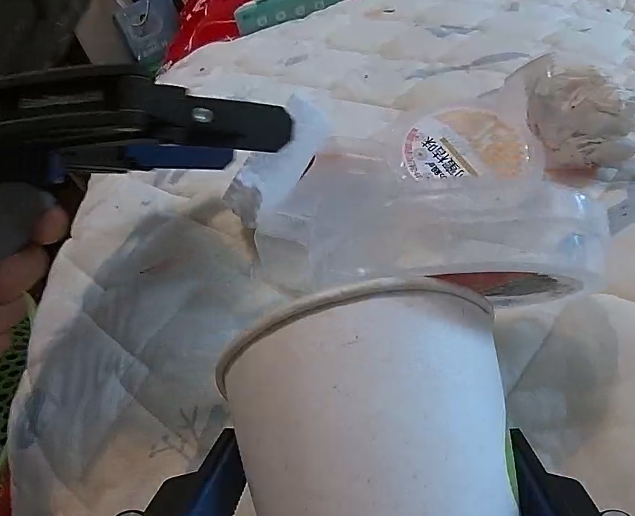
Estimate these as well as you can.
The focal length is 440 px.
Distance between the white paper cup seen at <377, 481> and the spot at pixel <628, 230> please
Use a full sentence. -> The segment joining the white paper cup seen at <377, 481> and the spot at pixel <628, 230> has a length of 15.1 cm.
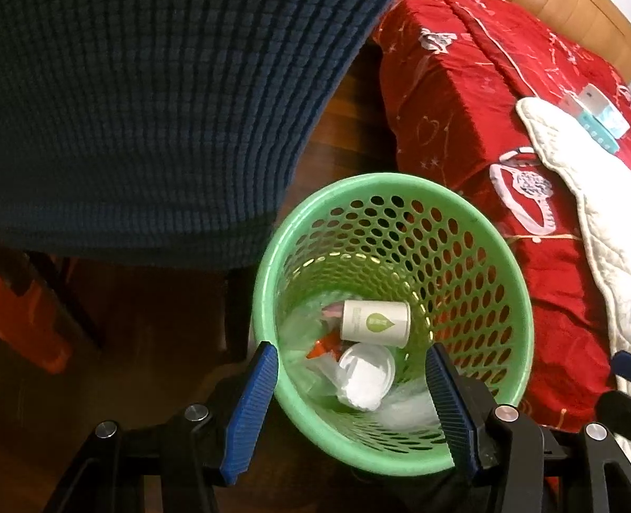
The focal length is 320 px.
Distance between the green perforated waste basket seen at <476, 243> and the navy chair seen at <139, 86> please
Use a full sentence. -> The segment joining the green perforated waste basket seen at <476, 243> and the navy chair seen at <139, 86> has a length of 32.9 cm.
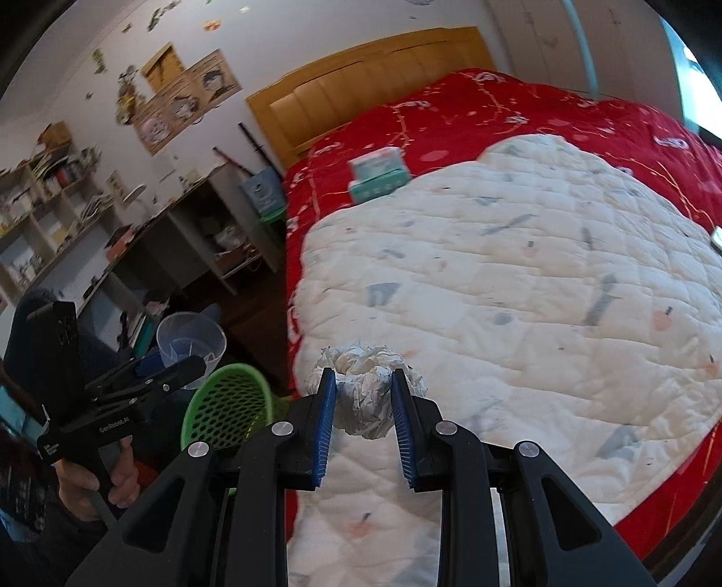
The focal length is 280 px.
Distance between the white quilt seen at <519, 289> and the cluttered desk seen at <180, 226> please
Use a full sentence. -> The segment joining the white quilt seen at <519, 289> and the cluttered desk seen at <180, 226> has a length of 174.6 cm.
